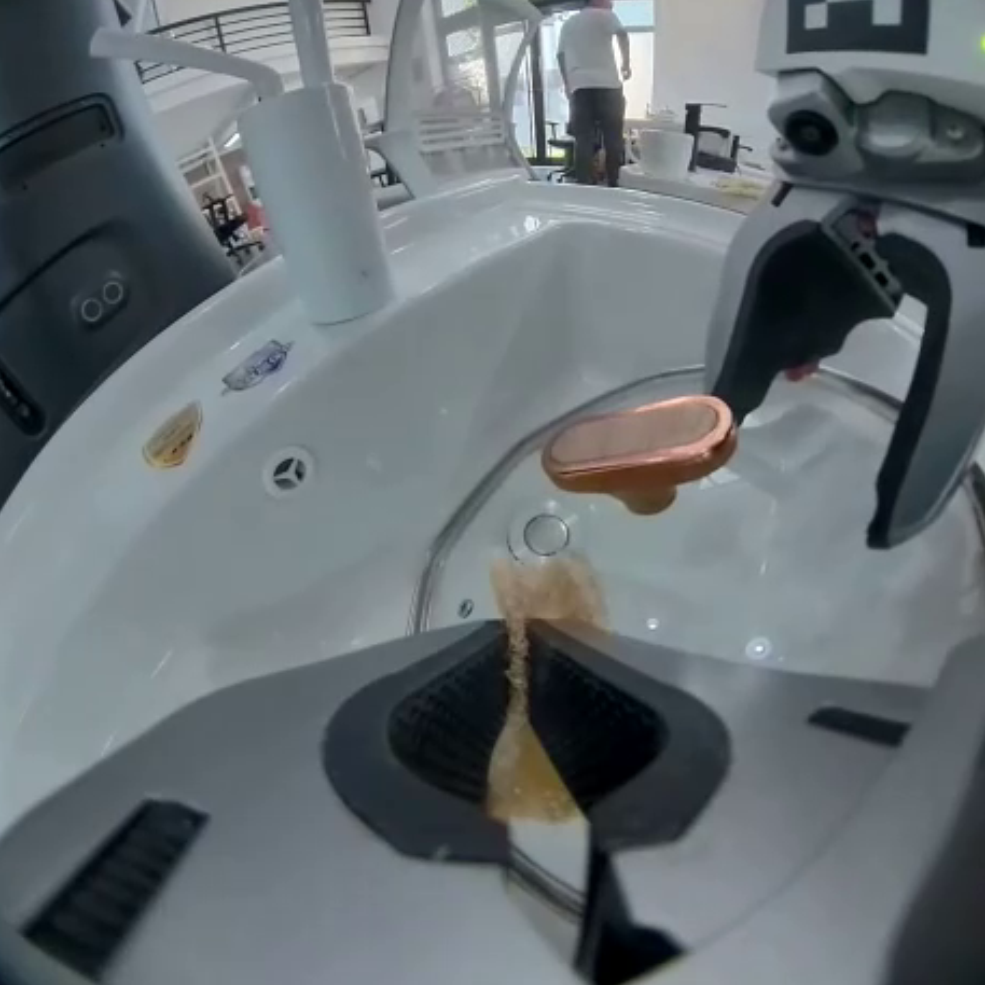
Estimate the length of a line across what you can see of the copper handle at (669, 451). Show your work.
True span ≈ 6.8 cm
Edge pixels: (552, 481), (736, 435)
Span in pixels = √((736 - 552)² + (481 - 435)²) = 190 px
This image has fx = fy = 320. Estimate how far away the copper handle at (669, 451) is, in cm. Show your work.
Depth = focal length × true span / span in pixels = 320 × 6.8 / 190 = 11.5 cm
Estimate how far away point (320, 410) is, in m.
0.147
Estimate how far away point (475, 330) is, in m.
0.212
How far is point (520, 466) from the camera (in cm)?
28.8
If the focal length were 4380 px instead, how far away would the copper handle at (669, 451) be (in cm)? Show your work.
Depth = focal length × true span / span in pixels = 4380 × 6.8 / 190 = 156.8 cm
